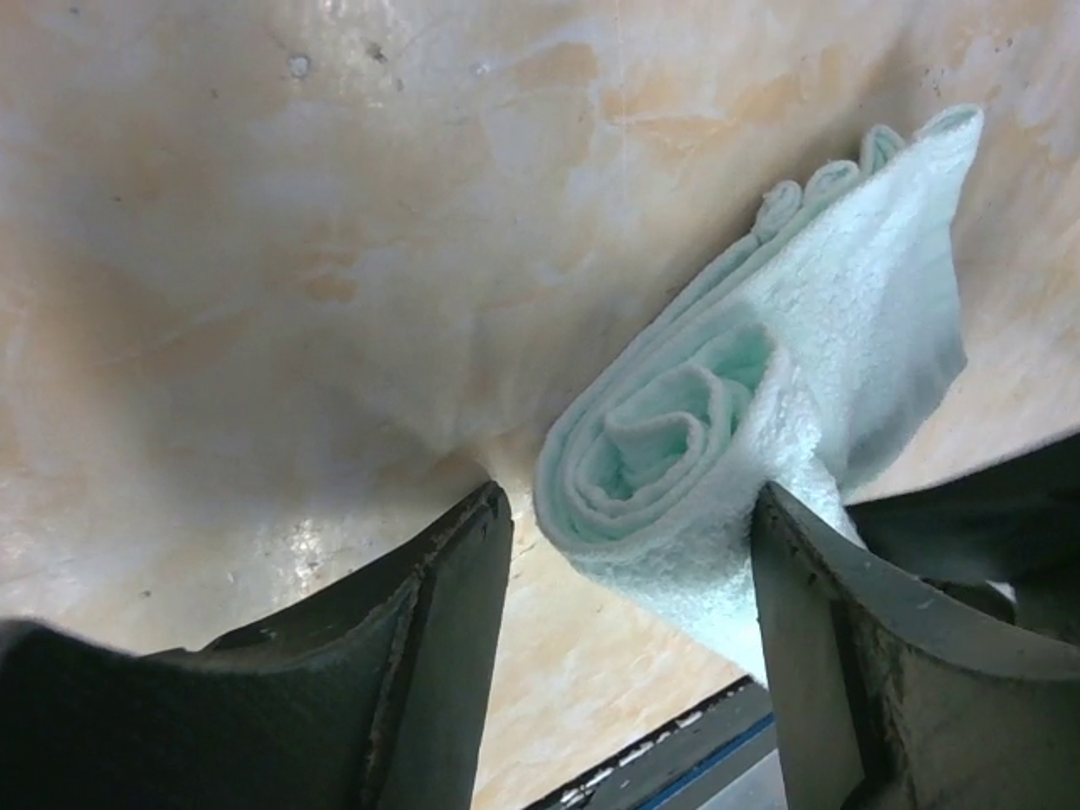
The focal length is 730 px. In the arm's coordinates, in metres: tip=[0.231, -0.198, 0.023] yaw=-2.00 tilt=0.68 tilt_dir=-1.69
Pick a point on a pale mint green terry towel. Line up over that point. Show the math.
Pale mint green terry towel: at (780, 380)
Going straight down, the gripper lands at: (626, 499)
Gap right in the picture ≈ 0.026 m
Gap up in the picture ≈ 0.026 m
Picture right, in the arm's axes = (cos(yaw), sin(yaw)) = (cos(-2.00), sin(-2.00)) = (-0.416, -0.909)
Picture up, in the arm's axes = (-sin(yaw), cos(yaw)) = (0.909, -0.416)
Move = gap right · picture right + gap up · picture up = 0.026 · (-0.416, -0.909) + 0.026 · (0.909, -0.416) = (0.013, -0.034) m
Target = tip + move = (0.231, -0.198) + (0.013, -0.034) = (0.244, -0.232) m
Length of the move = √(0.013² + (-0.034)²) = 0.036 m
Already lined up (within 0.02 m)? 0.036 ≥ 0.02, so no
